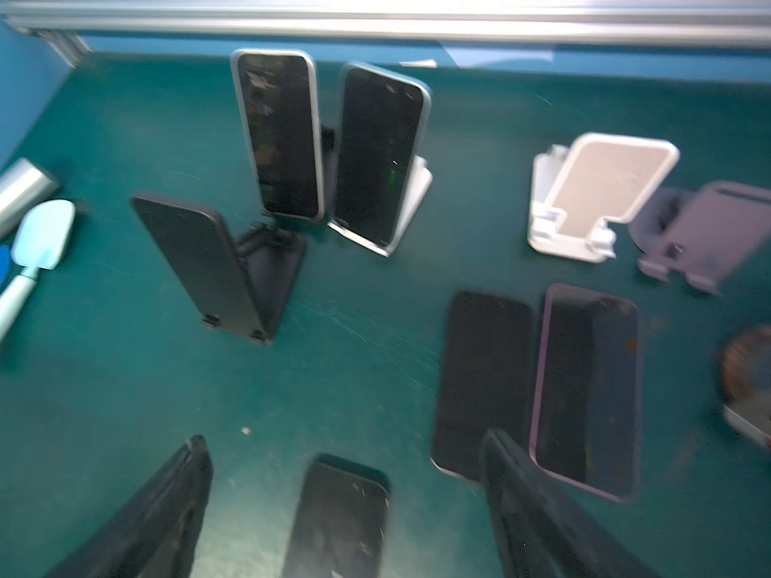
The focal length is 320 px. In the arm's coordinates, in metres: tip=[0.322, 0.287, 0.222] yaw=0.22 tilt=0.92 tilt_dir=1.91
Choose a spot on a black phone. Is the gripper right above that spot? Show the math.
Black phone: pixel (199, 265)
Going straight down, the gripper lands at: (371, 439)
Gap right in the image ≈ -0.122 m
Gap up in the image ≈ 0.115 m
Image right, in the arm's axes = (cos(yaw), sin(yaw)) = (cos(0.22), sin(0.22)) = (0.976, 0.218)
Image up, in the arm's axes = (-sin(yaw), cos(yaw)) = (-0.218, 0.976)
Move = gap right * image right + gap up * image up = -0.122 * (0.976, 0.218) + 0.115 * (-0.218, 0.976) = (-0.144, 0.086) m
Target = tip + move = (0.322, 0.287) + (-0.144, 0.086) = (0.178, 0.373) m
Distance to move = sqrt((-0.144)^2 + 0.086^2) = 0.168 m
Lined up (within 0.02 m)? 0.168 >= 0.02, so no
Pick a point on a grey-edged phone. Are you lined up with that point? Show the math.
Grey-edged phone: pixel (280, 135)
Going straight down, the gripper lands at: (371, 439)
Gap right in the image ≈ -0.067 m
Gap up in the image ≈ 0.234 m
Image right, in the arm's axes = (cos(yaw), sin(yaw)) = (cos(0.22), sin(0.22)) = (0.976, 0.218)
Image up, in the arm's axes = (-sin(yaw), cos(yaw)) = (-0.218, 0.976)
Move = gap right * image right + gap up * image up = -0.067 * (0.976, 0.218) + 0.234 * (-0.218, 0.976) = (-0.116, 0.214) m
Target = tip + move = (0.322, 0.287) + (-0.116, 0.214) = (0.206, 0.501) m
Distance to move = sqrt((-0.116)^2 + 0.214^2) = 0.243 m
Lined up (within 0.02 m)? 0.243 >= 0.02, so no
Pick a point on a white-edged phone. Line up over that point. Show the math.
White-edged phone: pixel (379, 155)
Going straight down, the gripper lands at: (371, 439)
Gap right in the image ≈ 0.022 m
Gap up in the image ≈ 0.197 m
Image right, in the arm's axes = (cos(yaw), sin(yaw)) = (cos(0.22), sin(0.22)) = (0.976, 0.218)
Image up, in the arm's axes = (-sin(yaw), cos(yaw)) = (-0.218, 0.976)
Move = gap right * image right + gap up * image up = 0.022 * (0.976, 0.218) + 0.197 * (-0.218, 0.976) = (-0.021, 0.197) m
Target = tip + move = (0.322, 0.287) + (-0.021, 0.197) = (0.301, 0.484) m
Distance to move = sqrt((-0.021)^2 + 0.197^2) = 0.198 m
Lined up to begin with (within 0.02 m)? 0.198 >= 0.02, so no
